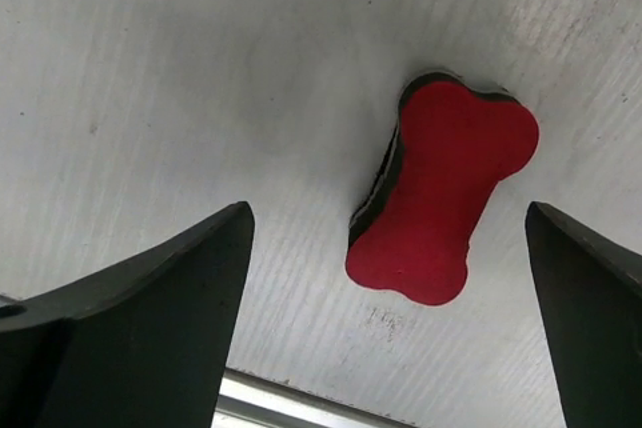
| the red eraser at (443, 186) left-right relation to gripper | Right |
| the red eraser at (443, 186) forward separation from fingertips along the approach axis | 1 cm |
